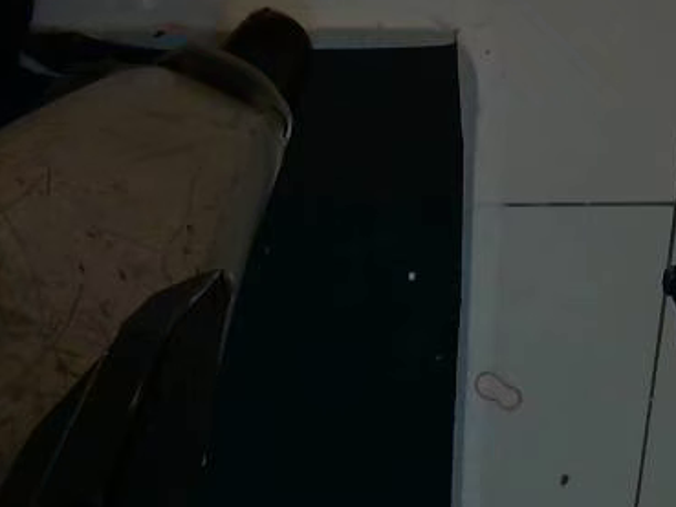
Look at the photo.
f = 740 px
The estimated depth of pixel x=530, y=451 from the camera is 75.4 centimetres.
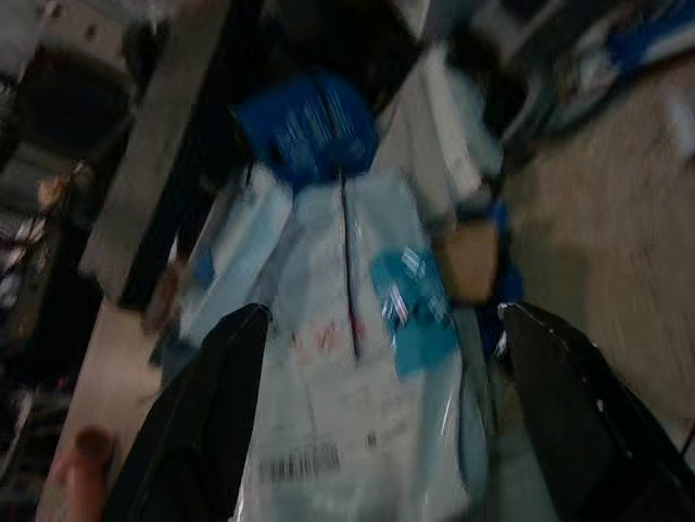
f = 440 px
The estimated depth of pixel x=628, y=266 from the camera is 17.1 centimetres.
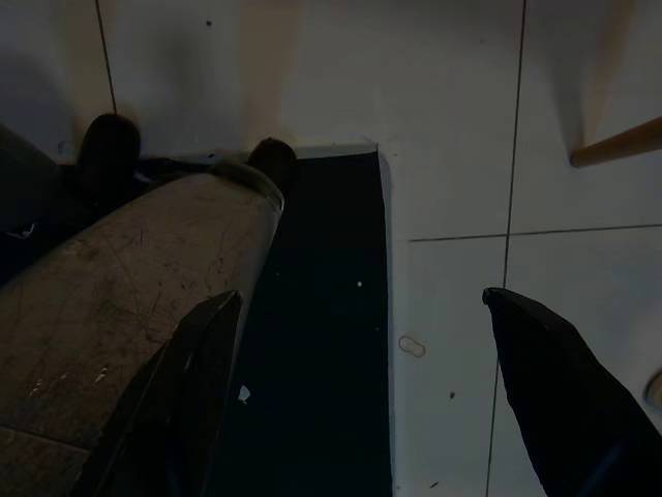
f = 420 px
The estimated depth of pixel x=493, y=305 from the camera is 11.0 centimetres.
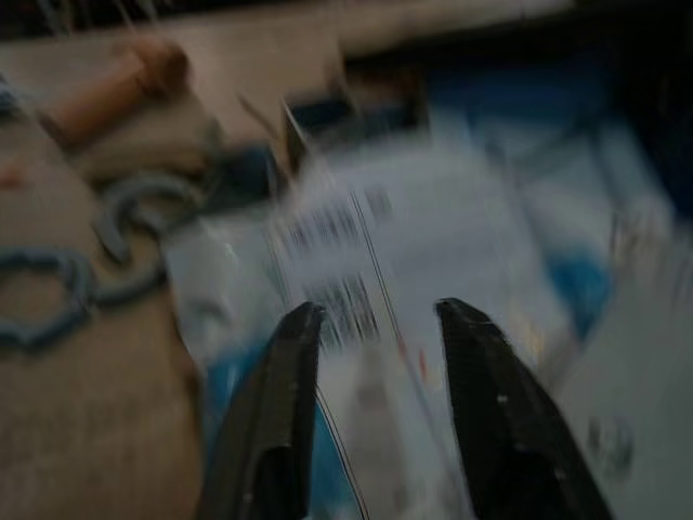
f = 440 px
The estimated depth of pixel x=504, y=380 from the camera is 7.6 centimetres.
